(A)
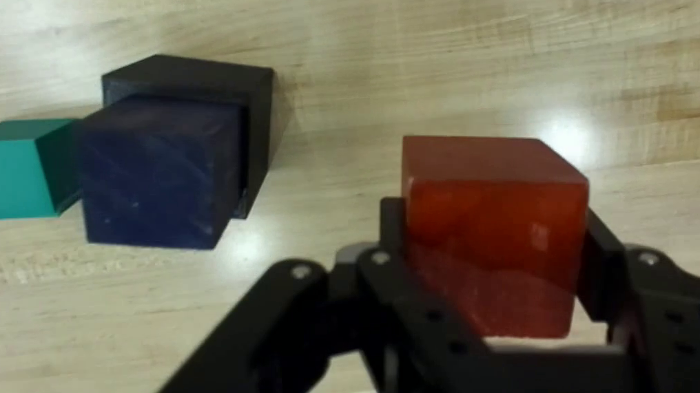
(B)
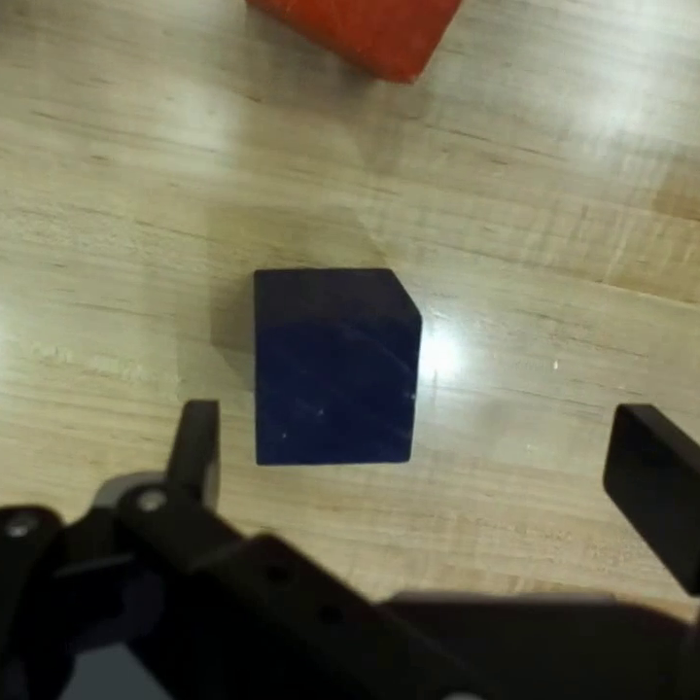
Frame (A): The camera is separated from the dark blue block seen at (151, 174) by 189 millimeters.
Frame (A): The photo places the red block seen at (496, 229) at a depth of 141 millimeters.
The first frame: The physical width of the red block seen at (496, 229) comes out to 49 millimeters.
